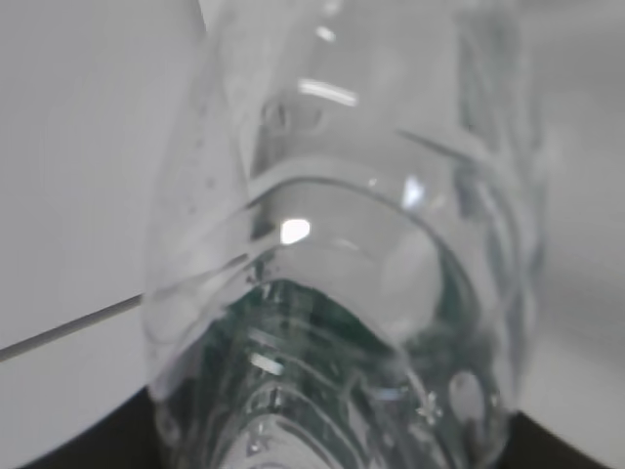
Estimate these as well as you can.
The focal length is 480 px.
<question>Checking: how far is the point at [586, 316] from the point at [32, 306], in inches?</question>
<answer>Approximately 12.5 inches</answer>
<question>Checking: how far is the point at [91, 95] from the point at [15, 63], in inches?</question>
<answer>Approximately 1.9 inches</answer>
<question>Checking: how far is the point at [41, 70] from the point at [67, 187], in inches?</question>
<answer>Approximately 3.0 inches</answer>
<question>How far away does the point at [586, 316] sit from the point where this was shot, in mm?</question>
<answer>Approximately 207 millimeters</answer>
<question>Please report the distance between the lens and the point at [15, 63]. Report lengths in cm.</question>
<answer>Approximately 30.9 centimeters</answer>
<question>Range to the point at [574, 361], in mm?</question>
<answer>Approximately 218 millimeters</answer>
